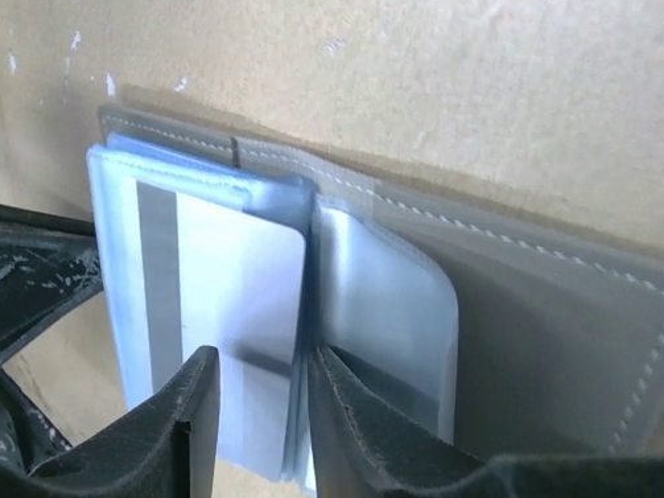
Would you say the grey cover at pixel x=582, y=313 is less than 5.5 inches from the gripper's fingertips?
yes
